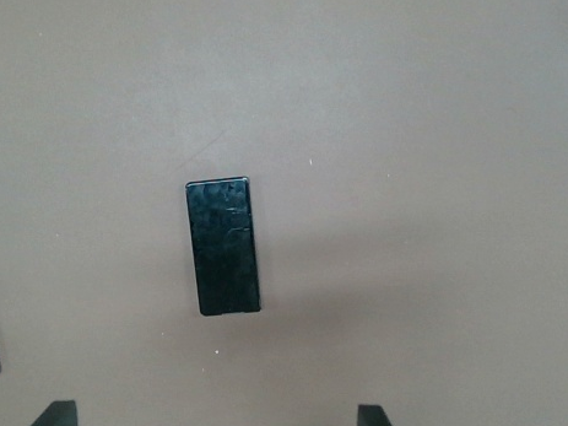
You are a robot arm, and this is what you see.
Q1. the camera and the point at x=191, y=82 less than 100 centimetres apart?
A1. Yes.

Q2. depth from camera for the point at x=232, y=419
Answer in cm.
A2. 57.0

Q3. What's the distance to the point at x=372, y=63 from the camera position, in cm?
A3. 53.8

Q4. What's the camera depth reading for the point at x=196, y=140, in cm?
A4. 53.7

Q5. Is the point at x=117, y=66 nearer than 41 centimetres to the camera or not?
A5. No.

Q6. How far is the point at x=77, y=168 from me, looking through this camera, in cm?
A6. 53.2

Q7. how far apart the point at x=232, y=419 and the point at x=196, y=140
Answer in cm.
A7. 34.0

